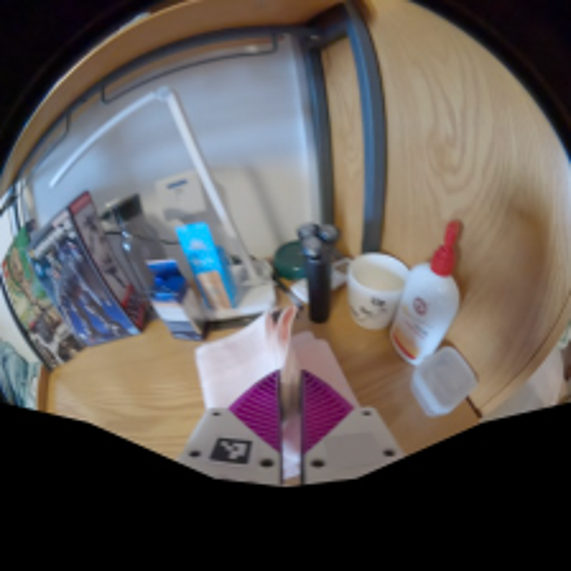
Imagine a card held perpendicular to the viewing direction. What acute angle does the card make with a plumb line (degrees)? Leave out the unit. 40
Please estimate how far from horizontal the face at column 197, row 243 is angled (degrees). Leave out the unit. 89
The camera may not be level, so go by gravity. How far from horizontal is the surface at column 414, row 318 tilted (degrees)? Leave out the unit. 90
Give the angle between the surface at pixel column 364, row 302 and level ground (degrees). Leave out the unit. 89
